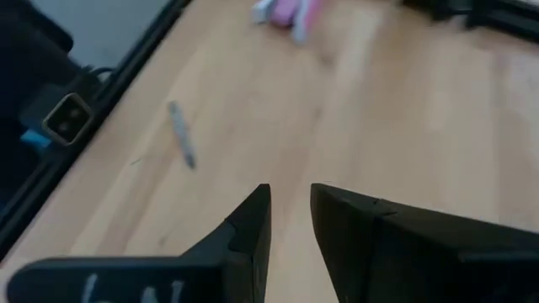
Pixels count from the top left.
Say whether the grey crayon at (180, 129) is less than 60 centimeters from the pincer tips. Yes
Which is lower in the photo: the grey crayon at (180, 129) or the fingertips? The fingertips
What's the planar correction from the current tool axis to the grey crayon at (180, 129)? Left: 11.8 centimeters, then down: 3.6 centimeters
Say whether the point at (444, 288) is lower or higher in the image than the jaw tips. Lower
